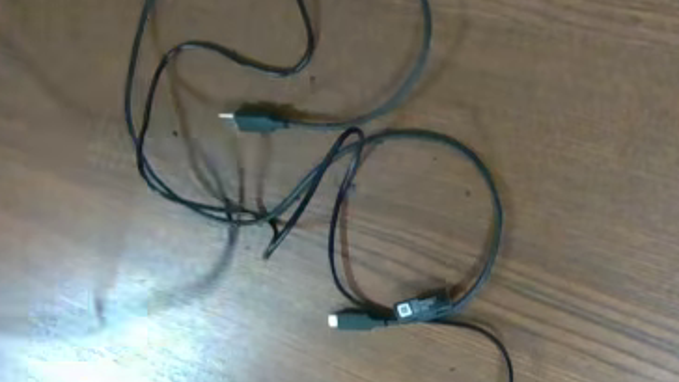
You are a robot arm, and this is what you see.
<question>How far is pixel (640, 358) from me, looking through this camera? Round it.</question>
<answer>around 31 centimeters</answer>
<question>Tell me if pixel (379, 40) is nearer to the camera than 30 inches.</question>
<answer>yes</answer>
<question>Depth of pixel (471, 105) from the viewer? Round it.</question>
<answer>around 34 centimeters</answer>
